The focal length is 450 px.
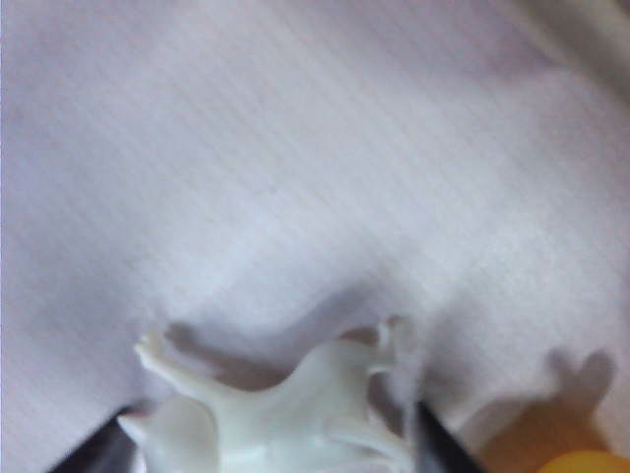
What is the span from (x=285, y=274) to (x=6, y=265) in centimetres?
5.8

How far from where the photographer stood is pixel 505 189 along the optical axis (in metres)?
0.09

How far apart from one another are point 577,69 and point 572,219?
29 mm

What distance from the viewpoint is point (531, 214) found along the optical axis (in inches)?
3.59

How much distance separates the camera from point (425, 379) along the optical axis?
0.10 meters

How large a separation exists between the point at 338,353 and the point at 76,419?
62 millimetres

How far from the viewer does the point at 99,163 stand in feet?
0.29

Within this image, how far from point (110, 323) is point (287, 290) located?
39 mm

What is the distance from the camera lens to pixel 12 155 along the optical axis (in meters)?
0.09

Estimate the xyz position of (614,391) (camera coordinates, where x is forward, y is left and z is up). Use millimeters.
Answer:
(101, -66, -35)

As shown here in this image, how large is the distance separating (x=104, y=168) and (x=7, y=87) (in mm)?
23

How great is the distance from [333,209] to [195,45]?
4.0 cm

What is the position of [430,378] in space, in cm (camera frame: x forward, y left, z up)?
(10.0, -2.4, -3.2)

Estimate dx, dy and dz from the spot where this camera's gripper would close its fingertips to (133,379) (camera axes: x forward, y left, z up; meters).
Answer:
(0.004, 0.032, 0.005)

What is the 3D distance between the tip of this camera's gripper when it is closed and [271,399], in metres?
0.004

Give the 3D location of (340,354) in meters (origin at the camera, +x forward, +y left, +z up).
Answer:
(0.094, -0.004, -0.025)

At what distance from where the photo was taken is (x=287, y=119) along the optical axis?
8.6cm

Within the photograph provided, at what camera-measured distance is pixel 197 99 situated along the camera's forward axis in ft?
0.28

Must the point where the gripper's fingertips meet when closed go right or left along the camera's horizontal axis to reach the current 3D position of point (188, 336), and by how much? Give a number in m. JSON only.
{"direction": "left", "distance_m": 0.020}

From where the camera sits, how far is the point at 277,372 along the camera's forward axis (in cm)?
9.9

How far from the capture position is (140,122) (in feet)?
0.28
